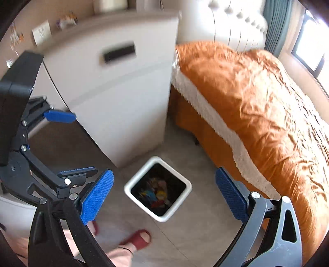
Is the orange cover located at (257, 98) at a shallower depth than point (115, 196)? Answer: Yes.
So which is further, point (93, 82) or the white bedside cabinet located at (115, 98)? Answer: The white bedside cabinet located at (115, 98).
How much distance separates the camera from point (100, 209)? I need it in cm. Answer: Approximately 62.3cm.
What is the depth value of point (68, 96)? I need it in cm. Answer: Approximately 21.7cm.
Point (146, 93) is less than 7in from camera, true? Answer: No.
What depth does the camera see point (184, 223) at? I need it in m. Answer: Approximately 0.624m.
